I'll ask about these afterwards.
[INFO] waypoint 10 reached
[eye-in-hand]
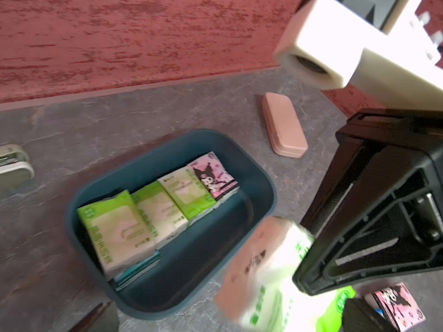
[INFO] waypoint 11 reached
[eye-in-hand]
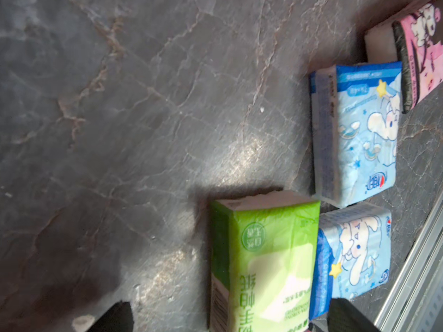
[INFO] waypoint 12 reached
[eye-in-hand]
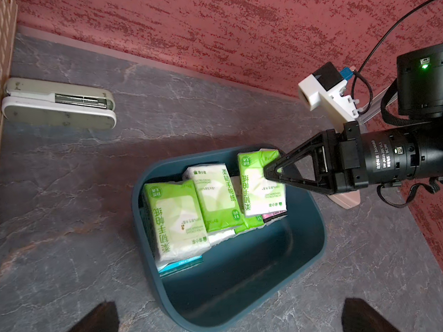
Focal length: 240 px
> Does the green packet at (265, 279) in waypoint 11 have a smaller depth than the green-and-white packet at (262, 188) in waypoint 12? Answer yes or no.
Yes
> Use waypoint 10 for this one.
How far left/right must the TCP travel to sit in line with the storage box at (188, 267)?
Left 0.055 metres
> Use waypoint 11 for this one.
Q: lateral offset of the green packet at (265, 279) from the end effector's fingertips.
Right 0.016 metres
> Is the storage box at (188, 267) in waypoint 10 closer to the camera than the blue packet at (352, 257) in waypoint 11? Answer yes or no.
No
